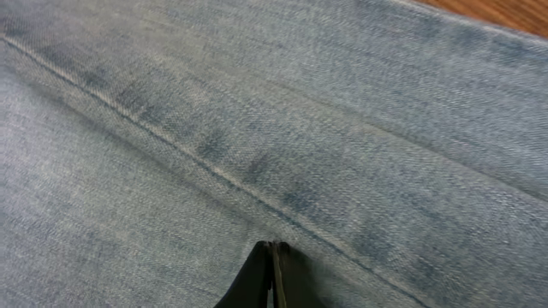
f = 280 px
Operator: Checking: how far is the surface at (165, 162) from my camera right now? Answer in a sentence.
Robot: The range from the camera to the surface at (165, 162) is 11.4 cm.
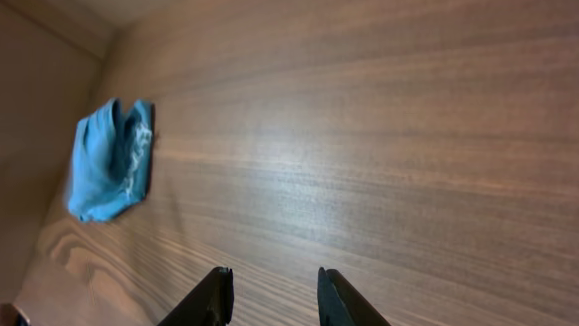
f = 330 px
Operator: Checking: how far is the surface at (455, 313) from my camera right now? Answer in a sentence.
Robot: The range from the camera to the surface at (455, 313) is 27.9 cm.
